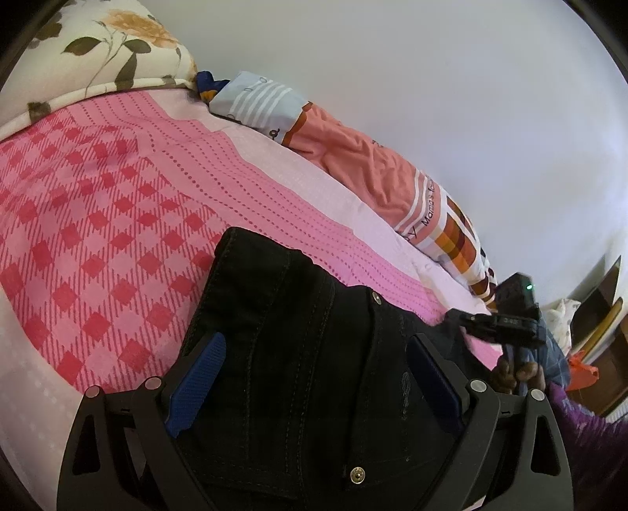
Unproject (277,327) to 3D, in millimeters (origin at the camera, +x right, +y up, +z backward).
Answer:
(-19, -31, -122)

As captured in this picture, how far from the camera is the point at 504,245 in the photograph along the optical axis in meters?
0.656

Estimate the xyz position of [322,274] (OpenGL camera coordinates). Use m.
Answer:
(0.005, -0.005, -0.152)

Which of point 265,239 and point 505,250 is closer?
point 265,239

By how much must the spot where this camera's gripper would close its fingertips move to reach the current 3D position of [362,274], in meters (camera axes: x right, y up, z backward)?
(0.053, 0.026, -0.132)

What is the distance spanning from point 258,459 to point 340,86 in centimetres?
60.6

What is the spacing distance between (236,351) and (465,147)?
673 mm

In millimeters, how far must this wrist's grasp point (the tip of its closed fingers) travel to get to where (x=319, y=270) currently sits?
39

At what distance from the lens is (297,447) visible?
0.092m

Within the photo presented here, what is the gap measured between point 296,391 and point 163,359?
67 mm

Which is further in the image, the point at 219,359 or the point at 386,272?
the point at 386,272

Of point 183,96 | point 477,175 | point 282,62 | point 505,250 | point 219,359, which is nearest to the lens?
point 219,359

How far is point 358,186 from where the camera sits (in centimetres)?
42.7

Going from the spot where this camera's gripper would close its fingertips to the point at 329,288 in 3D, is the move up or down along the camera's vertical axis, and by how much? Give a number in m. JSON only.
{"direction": "up", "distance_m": 0.021}

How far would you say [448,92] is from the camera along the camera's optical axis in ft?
1.325

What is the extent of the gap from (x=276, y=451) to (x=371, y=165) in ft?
1.454

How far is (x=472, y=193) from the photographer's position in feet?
1.838

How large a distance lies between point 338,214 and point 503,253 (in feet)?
2.412

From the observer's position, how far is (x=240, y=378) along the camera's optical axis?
0.338 feet

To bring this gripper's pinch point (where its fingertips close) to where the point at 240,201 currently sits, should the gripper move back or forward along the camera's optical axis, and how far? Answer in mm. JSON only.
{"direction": "forward", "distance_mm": 84}

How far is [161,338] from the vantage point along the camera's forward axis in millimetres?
97

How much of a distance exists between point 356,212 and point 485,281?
0.517 m

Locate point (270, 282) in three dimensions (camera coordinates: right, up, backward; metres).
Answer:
(-0.023, -0.008, -0.128)

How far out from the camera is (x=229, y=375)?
0.102 meters

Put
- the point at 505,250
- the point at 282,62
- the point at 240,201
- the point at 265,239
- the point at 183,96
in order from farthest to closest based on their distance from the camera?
the point at 505,250
the point at 282,62
the point at 183,96
the point at 240,201
the point at 265,239

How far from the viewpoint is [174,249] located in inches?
5.38

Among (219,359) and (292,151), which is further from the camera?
(292,151)
